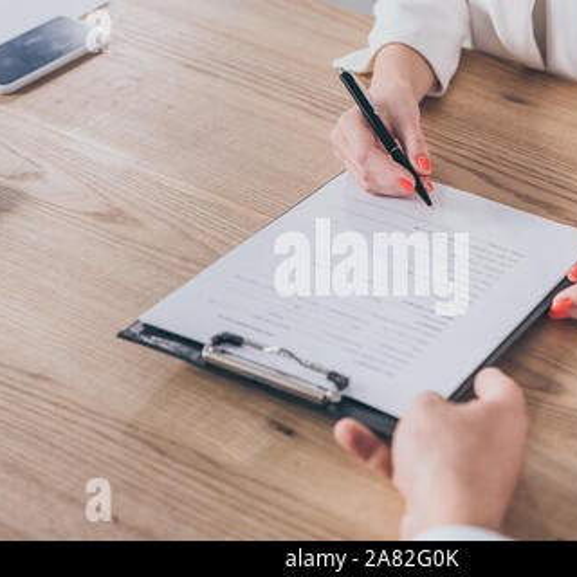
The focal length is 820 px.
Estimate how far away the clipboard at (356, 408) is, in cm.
72.0
